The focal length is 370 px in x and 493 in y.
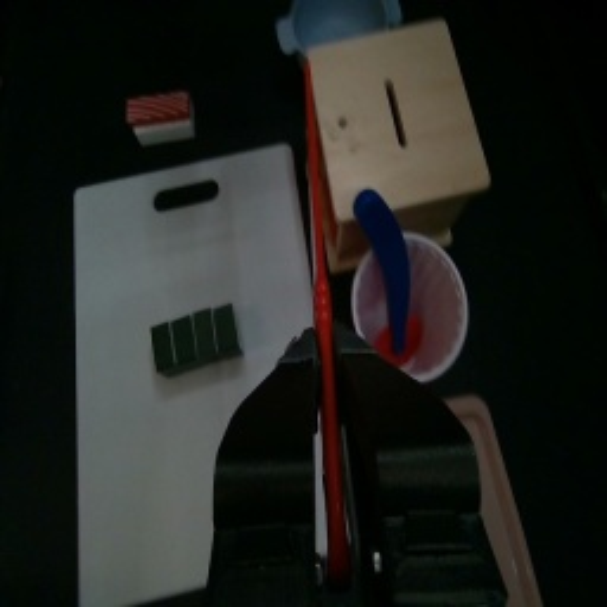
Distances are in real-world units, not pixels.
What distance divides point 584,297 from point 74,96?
2.222ft

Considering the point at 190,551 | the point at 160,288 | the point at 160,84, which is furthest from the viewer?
the point at 160,84

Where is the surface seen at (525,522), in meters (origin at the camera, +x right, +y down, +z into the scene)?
(0.232, 0.173, 0.388)

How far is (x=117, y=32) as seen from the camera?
51.4 cm

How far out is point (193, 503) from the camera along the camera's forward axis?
1.264ft

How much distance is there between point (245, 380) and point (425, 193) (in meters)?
0.238

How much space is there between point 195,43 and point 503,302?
1.570 ft

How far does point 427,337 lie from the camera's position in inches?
14.92

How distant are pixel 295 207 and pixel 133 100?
0.738 ft

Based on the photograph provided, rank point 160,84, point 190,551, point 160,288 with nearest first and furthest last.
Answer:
1. point 190,551
2. point 160,288
3. point 160,84

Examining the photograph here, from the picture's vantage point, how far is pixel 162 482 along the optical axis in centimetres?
38.9

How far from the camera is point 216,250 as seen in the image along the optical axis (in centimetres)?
44.6

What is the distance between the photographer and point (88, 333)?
1.385 ft

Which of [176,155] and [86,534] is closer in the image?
[86,534]

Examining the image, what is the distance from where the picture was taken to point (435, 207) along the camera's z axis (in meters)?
0.357

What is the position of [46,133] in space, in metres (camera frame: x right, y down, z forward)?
(-0.339, -0.166, 0.479)

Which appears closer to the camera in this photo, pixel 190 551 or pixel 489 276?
pixel 190 551

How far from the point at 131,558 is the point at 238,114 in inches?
16.02

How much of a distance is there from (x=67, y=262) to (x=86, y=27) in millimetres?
264

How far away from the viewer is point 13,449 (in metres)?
0.394

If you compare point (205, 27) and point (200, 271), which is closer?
point (200, 271)

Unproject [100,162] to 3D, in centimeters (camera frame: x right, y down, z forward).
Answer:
(-26.3, -13.6, 47.1)

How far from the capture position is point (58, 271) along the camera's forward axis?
0.438m
